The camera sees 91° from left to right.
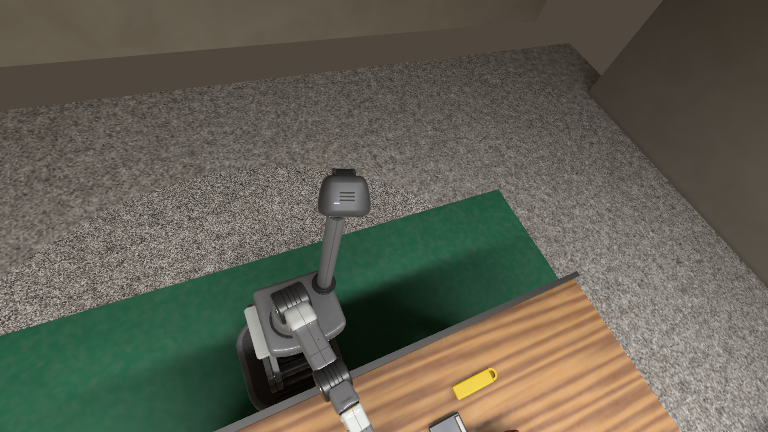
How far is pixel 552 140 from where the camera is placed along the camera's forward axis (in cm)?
352.4

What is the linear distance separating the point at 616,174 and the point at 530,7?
2307 mm

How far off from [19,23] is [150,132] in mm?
1077

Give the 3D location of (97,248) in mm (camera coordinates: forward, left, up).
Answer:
(2191, 1657, -188)

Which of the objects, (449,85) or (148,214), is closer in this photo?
(148,214)

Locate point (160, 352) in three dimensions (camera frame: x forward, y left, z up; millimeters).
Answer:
(1966, 1160, -709)

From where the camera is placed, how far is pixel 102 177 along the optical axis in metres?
2.43

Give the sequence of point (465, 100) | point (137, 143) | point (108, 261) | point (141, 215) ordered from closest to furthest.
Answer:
point (108, 261), point (141, 215), point (137, 143), point (465, 100)

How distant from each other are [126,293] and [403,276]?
1.60 m

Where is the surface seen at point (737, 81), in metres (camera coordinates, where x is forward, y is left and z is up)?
(2.926, -2.731, 1.039)

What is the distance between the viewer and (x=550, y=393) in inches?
54.96

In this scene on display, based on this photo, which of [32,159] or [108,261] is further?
[32,159]

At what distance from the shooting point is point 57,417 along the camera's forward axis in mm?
1746

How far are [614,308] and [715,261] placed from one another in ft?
4.00

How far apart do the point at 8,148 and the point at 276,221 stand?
1.74 metres

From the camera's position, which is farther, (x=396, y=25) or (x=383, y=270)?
(x=396, y=25)

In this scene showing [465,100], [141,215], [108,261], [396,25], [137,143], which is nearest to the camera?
[108,261]

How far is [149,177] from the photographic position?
8.184 feet

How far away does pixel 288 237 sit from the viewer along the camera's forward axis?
2.47m

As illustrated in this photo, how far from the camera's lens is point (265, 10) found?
3.17m

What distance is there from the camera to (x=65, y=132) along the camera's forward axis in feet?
8.35

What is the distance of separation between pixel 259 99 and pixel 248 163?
662 mm

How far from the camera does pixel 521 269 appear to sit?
268.6 cm
